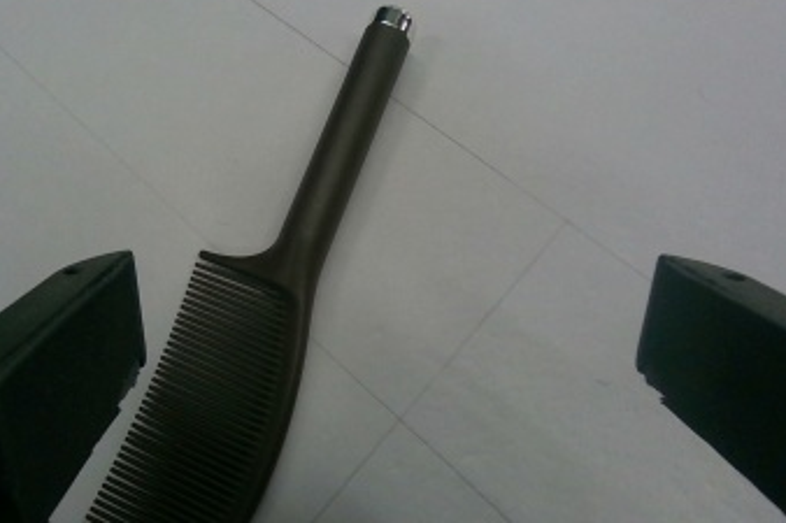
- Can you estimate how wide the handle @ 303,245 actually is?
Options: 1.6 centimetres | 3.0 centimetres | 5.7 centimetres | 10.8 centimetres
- 1.6 centimetres
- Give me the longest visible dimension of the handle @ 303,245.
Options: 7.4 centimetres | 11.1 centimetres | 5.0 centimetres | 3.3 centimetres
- 11.1 centimetres
